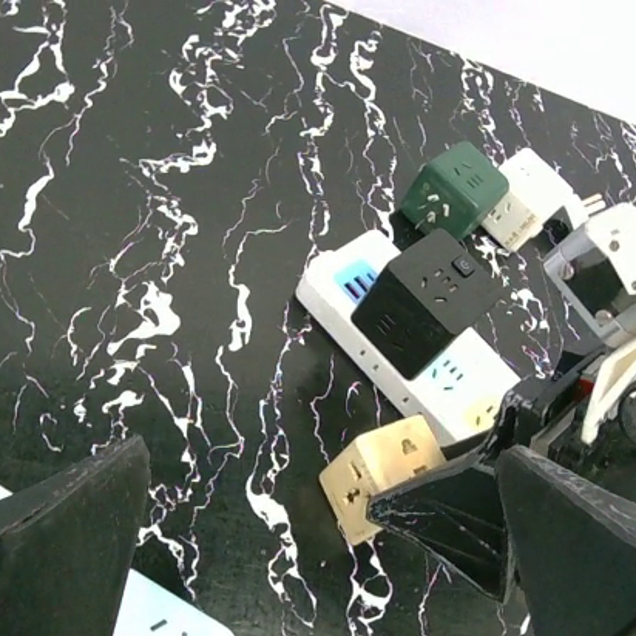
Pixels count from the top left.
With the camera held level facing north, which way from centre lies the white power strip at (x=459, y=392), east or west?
east

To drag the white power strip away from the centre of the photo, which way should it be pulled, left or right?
right

